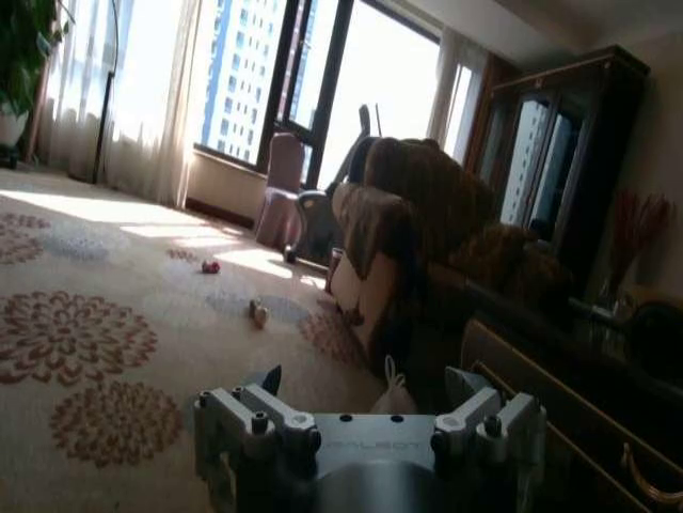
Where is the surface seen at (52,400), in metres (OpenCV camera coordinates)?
(-0.776, 0.276, 0.917)

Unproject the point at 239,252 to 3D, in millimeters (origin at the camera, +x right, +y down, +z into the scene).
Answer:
(-882, -52, 2889)

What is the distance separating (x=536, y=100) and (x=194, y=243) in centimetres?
342.5

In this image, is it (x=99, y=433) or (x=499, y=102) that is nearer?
(x=99, y=433)

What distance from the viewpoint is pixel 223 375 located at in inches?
50.44

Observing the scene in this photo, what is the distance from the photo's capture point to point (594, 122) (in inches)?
112.32

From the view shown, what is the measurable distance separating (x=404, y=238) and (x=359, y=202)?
1.175 ft

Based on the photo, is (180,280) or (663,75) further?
(663,75)

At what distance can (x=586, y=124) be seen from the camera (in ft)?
9.534

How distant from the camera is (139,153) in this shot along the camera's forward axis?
348.0 centimetres

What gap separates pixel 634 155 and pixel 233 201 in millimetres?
3801

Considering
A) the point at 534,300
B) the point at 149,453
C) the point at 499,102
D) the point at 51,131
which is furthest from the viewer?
the point at 499,102

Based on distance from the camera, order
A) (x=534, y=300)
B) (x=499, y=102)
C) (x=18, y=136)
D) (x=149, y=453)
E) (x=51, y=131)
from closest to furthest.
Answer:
(x=149, y=453), (x=534, y=300), (x=18, y=136), (x=51, y=131), (x=499, y=102)

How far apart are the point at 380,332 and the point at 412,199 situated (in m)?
0.801

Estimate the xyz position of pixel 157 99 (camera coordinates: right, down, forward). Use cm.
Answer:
(-188.5, -120.8, 346.5)

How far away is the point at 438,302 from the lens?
5.547 ft

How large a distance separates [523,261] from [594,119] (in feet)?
5.324

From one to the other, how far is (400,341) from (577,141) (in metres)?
2.479

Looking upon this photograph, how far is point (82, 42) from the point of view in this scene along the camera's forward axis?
126.15 inches

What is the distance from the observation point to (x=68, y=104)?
10.660 ft

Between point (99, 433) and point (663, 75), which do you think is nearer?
point (99, 433)

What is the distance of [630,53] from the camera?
10.046ft

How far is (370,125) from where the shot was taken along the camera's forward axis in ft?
10.755
